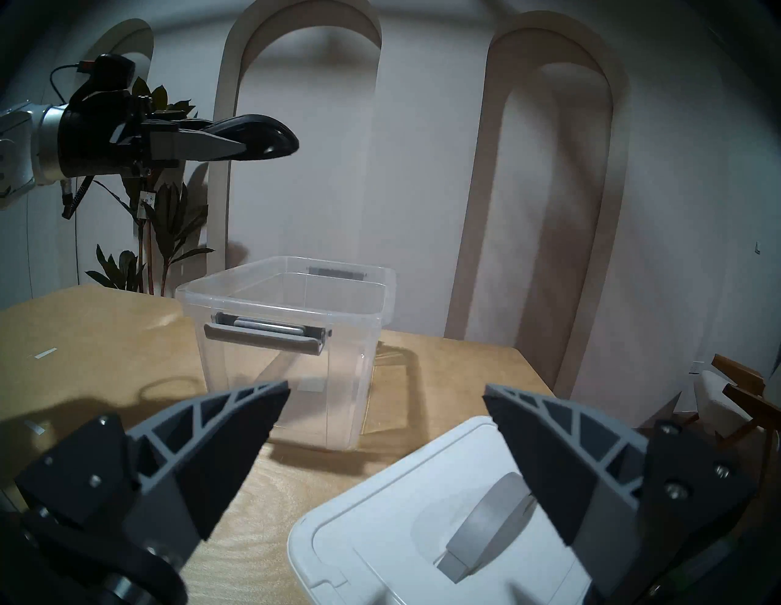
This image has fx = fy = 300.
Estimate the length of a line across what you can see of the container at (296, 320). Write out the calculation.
True size ≈ 16.4 cm
Edges: (197, 338), (373, 360)
Size in pixels = √((373 − 197)² + (360 − 338)²) = 177 px
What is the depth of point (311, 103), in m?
1.49
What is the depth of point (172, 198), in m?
1.33
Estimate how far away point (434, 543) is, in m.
0.21
